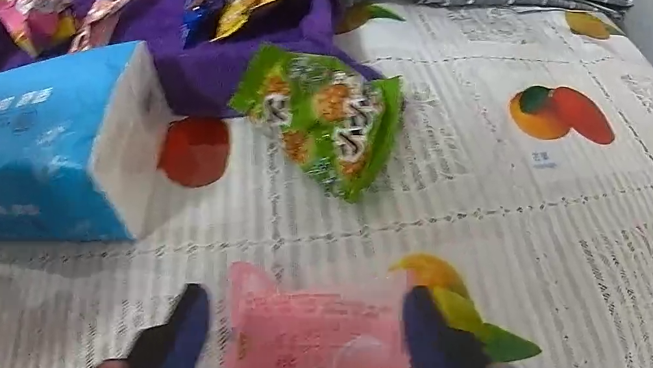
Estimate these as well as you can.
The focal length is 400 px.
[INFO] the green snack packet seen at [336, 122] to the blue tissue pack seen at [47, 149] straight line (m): 0.127
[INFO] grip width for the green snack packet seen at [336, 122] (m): 0.051
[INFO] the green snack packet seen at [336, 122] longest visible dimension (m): 0.080
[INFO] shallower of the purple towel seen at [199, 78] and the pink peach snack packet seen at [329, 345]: pink peach snack packet
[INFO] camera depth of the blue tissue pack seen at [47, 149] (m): 0.140
